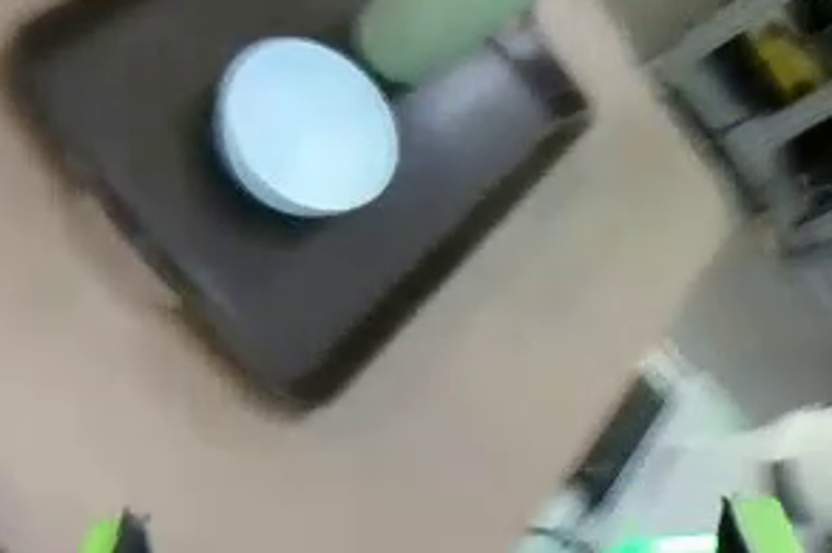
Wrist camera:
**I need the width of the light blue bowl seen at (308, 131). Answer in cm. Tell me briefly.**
Somewhere near 11.9 cm.

